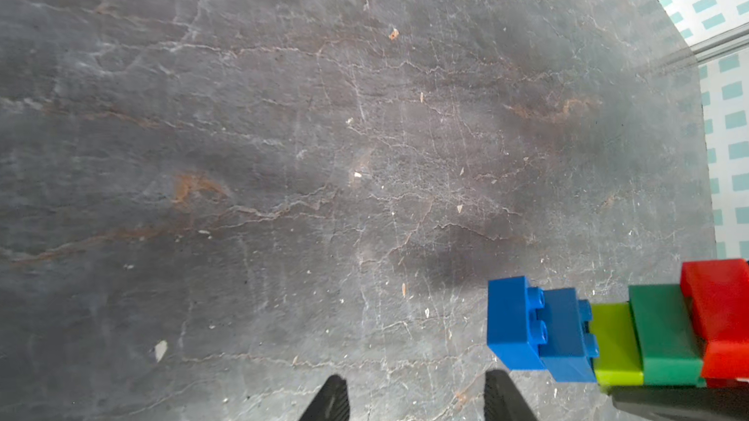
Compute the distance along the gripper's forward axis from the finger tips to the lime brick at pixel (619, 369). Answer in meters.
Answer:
About 0.038 meters along the axis.
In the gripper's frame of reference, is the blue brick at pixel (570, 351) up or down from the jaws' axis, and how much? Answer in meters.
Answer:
The gripper's vertical error to the blue brick at pixel (570, 351), expressed in its own frame, is 0.032 meters down.
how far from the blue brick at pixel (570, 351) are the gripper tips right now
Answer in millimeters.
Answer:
approx 88 millimeters
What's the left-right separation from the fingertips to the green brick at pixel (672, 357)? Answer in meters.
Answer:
0.101 meters right, more or less.
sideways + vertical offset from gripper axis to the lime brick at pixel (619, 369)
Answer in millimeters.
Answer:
The gripper should go 91 millimeters right and 38 millimeters down.
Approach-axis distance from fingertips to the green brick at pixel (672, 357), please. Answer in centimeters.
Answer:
It's 2.8 centimeters.
